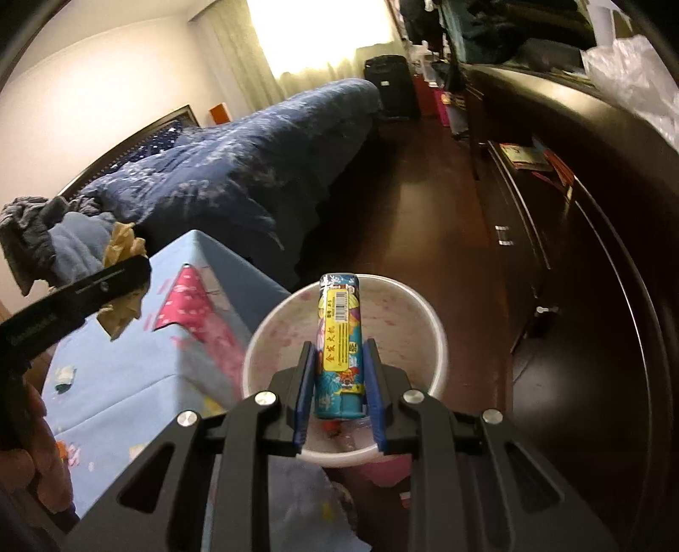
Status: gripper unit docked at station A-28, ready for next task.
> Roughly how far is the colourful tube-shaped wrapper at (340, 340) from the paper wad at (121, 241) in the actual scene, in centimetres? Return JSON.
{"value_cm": 14.1}
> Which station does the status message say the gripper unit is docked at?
The gripper unit is docked at station A-28.
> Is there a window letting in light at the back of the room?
Yes, a bright one
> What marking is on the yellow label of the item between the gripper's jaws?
A barcode and printed characters
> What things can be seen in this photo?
A bed, a bin, a colourful wrapper, a covered table, dark furniture, a suitcase, curtains and gripper jaws
